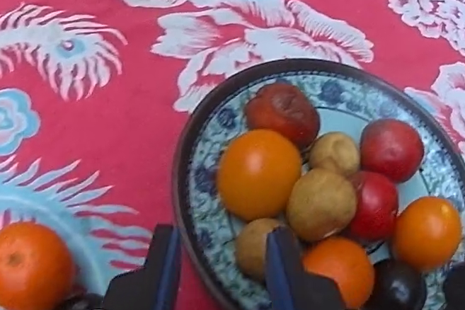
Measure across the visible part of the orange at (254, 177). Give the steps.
True size ≈ 3.5 cm
Edges: (236, 215), (277, 132)
Size in pixels = √((277 − 236)² + (215 − 132)²) = 93 px
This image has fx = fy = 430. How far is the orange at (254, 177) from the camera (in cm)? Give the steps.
Distance = focal length × true size / size in pixels = 430 × 3.5 / 93 = 16.2 cm
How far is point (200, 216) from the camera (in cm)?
16.9
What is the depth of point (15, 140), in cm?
18.3
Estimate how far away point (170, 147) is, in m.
0.196
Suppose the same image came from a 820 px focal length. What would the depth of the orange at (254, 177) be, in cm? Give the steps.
Distance = focal length × true size / size in pixels = 820 × 3.5 / 93 = 30.9 cm
